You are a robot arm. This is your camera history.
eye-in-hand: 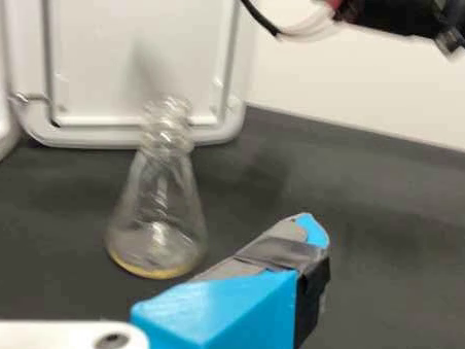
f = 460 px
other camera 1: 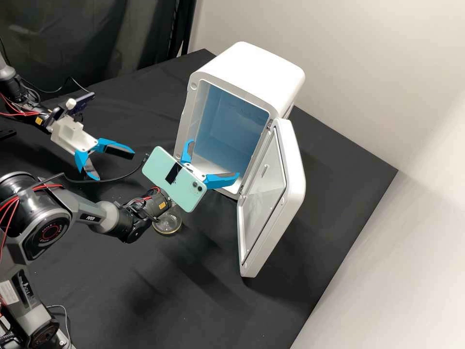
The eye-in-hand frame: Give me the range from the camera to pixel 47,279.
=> Estimated at 0.34 m.
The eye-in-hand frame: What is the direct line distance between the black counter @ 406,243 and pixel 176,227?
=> Roughly 0.24 m in a straight line.
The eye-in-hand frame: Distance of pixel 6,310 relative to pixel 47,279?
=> About 0.04 m, straight-line.
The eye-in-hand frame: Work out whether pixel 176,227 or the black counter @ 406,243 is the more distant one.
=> The farther one is the black counter @ 406,243.
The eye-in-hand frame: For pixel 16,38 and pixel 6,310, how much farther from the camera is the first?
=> I'd say 0.17 m.
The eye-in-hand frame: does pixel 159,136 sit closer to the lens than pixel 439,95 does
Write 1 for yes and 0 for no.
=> 1
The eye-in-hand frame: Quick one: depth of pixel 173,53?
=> The depth is 0.56 m.
